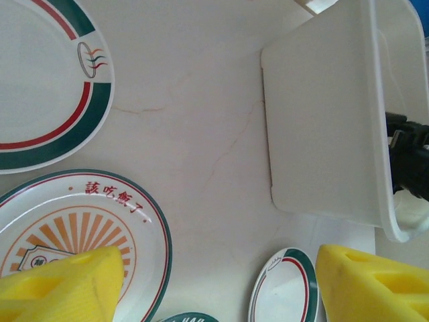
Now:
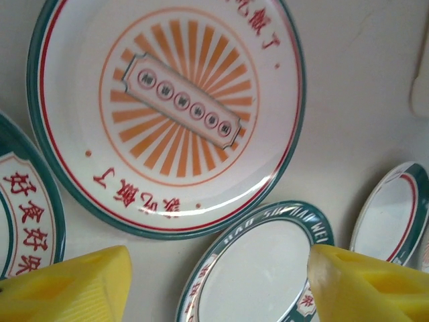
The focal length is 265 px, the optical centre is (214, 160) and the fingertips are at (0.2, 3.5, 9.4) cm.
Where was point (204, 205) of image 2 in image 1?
out of view
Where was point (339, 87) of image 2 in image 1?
[206, 213]
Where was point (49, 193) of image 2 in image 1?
out of view
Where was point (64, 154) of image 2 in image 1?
out of view
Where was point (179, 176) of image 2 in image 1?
out of view
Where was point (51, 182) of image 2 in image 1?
out of view
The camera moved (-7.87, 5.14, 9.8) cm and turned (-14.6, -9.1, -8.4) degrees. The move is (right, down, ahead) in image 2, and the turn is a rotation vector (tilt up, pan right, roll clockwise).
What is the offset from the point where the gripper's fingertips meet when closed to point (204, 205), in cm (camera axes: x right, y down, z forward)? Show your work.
Match in image 1: out of view, so can't triangulate
Depth by eye: about 18.9 cm
Right of the camera = (x - centre x) * depth / focal length = (204 - 214) * 18.9 / 265 = -0.7 cm
Down from the camera = (y - centre y) * depth / focal length = (205 - 160) * 18.9 / 265 = 3.2 cm
From the fingertips = (right, down, depth) - fingertips = (-0.7, 3.2, 18.9) - (0.2, 3.5, 9.4) = (-0.9, -0.3, 9.5) cm
If I closed now, would that point be between the fingertips? no
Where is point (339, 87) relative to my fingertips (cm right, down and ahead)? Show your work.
Match in image 1: (206, 213)
Lens distortion: small
With the camera's turn undone = (206, 213) rotated by (14.6, 9.1, 8.4) degrees = (245, 146)
Disparity in x = 245 - 339 = -94 px
Pixels from centre = 245 - 214 = 31 px
Depth = (focal length * move right - pixels from centre * move ahead) / disparity = (265 * (-7.87) - 31 * 9.8) / (-94) = (-2085.55 - 303.8) / (-94) = -2389.35 / (-94) = 25.4 cm
Right of the camera: about 12.1 cm
Down from the camera: about -7.1 cm
From the fingertips = (right, down, depth) - fingertips = (12.1, -7.1, 25.4) - (0.2, 3.5, 9.4) = (11.9, -10.6, 16.0) cm
If I closed now, would that point be between the fingertips? no
